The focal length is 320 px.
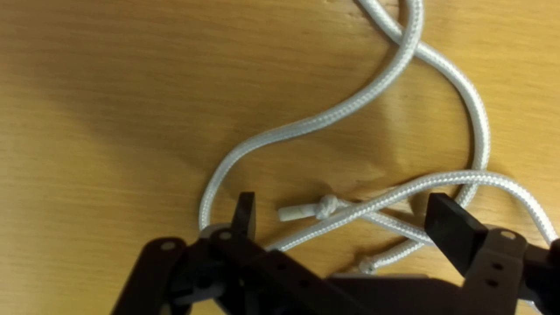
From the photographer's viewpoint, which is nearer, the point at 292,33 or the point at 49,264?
the point at 292,33

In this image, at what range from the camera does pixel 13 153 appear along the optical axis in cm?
17.0

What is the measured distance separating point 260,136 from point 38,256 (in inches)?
6.19

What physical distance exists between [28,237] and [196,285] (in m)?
0.142

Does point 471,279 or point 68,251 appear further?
point 68,251

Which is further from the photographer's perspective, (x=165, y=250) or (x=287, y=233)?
(x=287, y=233)

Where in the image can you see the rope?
[350, 106]

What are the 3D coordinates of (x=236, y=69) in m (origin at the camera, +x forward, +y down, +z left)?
(0.149, -0.041, 0.021)

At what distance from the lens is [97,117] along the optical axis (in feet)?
0.526

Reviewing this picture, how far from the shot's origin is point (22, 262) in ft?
0.645

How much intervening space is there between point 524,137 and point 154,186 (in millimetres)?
187

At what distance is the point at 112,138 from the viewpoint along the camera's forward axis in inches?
6.45

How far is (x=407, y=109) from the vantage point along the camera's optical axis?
0.151 m

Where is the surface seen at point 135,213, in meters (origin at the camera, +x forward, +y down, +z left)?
(0.179, 0.030, 0.081)

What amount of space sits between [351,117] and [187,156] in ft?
0.280

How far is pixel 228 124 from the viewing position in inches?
6.22

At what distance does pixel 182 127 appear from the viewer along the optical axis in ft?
0.525

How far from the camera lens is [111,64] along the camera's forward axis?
15.1cm
